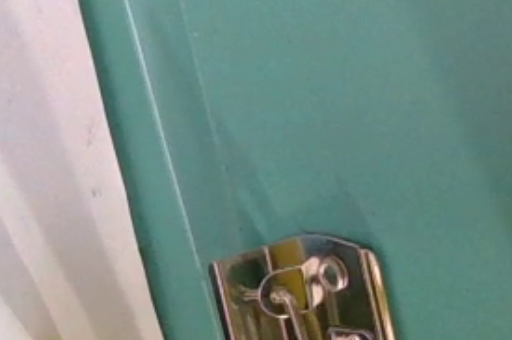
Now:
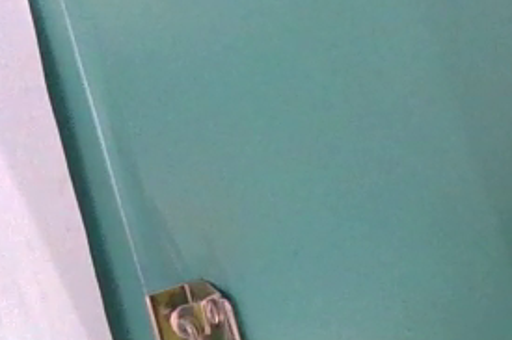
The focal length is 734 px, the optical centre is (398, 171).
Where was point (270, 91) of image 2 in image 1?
out of view
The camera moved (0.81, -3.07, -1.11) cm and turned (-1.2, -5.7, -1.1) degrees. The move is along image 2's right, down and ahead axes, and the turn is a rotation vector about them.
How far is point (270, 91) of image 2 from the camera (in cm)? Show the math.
Same point in image 1: out of view, so can't triangulate
Estimated depth ≈ 12.9 cm
